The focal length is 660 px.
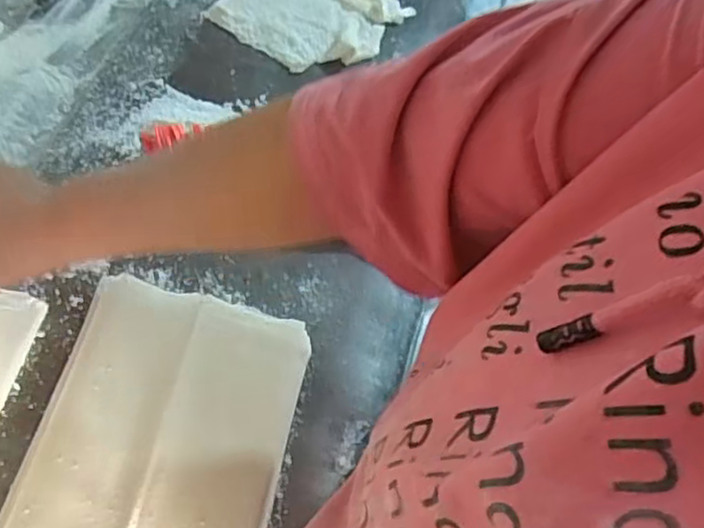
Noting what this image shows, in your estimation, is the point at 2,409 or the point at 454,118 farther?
the point at 2,409

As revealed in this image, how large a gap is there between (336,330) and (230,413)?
0.385 feet

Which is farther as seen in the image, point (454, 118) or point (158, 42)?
point (158, 42)

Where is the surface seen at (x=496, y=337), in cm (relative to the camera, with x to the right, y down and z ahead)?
(5.1, 2.8, 26.1)

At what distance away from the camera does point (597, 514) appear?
188 mm

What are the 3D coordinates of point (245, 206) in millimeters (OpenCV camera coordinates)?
(-62, -32, 370)

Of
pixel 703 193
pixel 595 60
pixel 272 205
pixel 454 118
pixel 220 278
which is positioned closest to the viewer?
pixel 703 193

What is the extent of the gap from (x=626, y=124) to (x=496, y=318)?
0.270ft

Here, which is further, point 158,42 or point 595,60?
point 158,42

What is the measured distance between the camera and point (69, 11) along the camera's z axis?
2.260 ft

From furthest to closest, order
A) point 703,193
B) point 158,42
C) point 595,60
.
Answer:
point 158,42 > point 595,60 > point 703,193

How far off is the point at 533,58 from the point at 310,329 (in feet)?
0.975

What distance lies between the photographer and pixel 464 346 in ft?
0.919

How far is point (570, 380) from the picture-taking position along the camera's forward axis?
0.732 feet

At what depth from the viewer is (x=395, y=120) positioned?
325 mm

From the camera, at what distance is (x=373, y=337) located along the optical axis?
0.541 m

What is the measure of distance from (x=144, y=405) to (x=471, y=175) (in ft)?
0.890

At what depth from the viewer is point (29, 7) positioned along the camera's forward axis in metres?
0.672

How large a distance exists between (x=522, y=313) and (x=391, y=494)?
87 mm

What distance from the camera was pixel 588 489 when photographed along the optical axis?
191 mm

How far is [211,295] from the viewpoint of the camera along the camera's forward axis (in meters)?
0.519

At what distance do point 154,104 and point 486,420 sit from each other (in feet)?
1.594

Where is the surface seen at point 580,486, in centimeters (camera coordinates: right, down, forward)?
(5.9, 6.1, 19.3)
